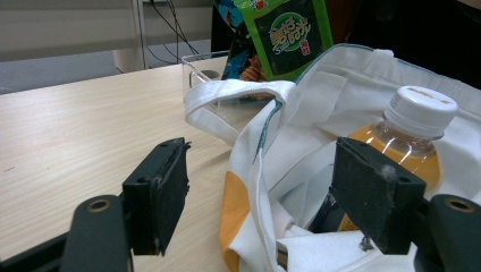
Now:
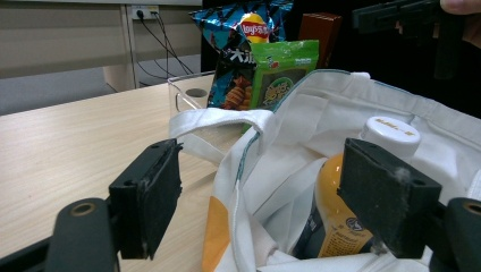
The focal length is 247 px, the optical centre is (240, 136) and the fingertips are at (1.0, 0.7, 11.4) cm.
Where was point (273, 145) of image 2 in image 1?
[288, 125]
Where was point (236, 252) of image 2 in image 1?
[260, 221]
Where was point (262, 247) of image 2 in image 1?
[280, 221]
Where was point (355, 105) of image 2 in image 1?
[376, 85]
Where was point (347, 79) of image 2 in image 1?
[369, 56]
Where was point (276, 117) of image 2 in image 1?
[298, 90]
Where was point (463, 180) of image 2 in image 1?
out of view
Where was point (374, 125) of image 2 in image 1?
[407, 93]
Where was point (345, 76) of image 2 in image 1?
[367, 53]
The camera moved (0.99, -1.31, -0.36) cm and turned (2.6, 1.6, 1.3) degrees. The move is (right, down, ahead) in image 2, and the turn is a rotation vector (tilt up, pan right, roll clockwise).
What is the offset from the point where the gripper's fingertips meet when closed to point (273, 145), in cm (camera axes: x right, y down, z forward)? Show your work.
Same point in image 1: (288, 125)
Lens distortion: small
Without the rotation = (288, 125) rotated by (-2.6, -1.6, -1.3) degrees = (281, 135)
Disparity in y = 135 - 145 = -10 px
Pixels from centre = 135 - 136 = -1 px
Depth = (focal length * move down - pixels from centre * move ahead) / disparity = (247 * (-1.31) - (-1) * (-0.36)) / (-10) = (-323.57 - 0.36) / (-10) = -323.93 / (-10) = 32.4 cm
Right of the camera = (x - centre x) * depth / focal length = (273 - 240) * 32.4 / 247 = 4.3 cm
Down from the camera = (y - centre y) * depth / focal length = (145 - 136) * 32.4 / 247 = 1.2 cm
Offset = (right, down, depth) - fingertips = (4.3, 1.2, 32.4) - (1.0, 0.7, 11.4) = (3.3, 0.5, 21.0) cm
Between the fingers? no
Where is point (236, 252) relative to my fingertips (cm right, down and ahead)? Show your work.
Same point in image 1: (260, 221)
Lens distortion: small
Without the rotation = (260, 221) rotated by (-2.6, -1.6, -1.3) degrees = (255, 233)
Disparity in x = 255 - 236 = 19 px
Pixels from centre = 255 - 240 = 15 px
Depth = (focal length * move right - pixels from centre * move ahead) / disparity = (247 * 0.99 - 15 * (-0.36)) / 19 = (244.53 - (-5.4)) / 19 = 249.93 / 19 = 13.2 cm
Right of the camera = (x - centre x) * depth / focal length = (236 - 240) * 13.2 / 247 = -0.2 cm
Down from the camera = (y - centre y) * depth / focal length = (252 - 136) * 13.2 / 247 = 6.2 cm
Offset = (right, down, depth) - fingertips = (-0.2, 6.2, 13.2) - (1.0, 0.7, 11.4) = (-1.2, 5.5, 1.8) cm
Between the fingers? no
